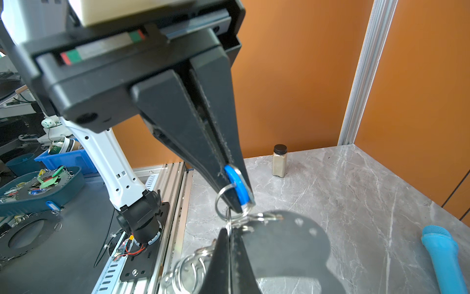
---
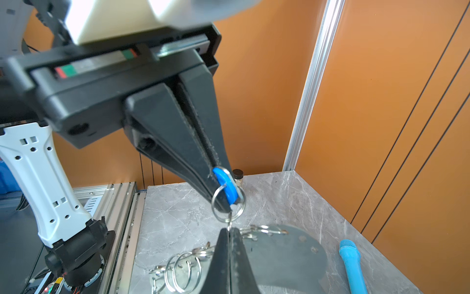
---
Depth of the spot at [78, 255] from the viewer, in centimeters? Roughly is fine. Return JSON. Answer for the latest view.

{"value_cm": 31}

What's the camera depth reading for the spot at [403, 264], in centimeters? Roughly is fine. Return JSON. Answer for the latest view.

{"value_cm": 46}

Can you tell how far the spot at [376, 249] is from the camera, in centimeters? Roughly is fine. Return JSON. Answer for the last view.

{"value_cm": 52}

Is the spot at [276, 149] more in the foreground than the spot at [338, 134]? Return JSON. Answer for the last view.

{"value": false}

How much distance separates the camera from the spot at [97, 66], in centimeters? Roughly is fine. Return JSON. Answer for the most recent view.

{"value_cm": 7}

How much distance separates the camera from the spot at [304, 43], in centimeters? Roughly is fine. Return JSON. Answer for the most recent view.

{"value_cm": 65}

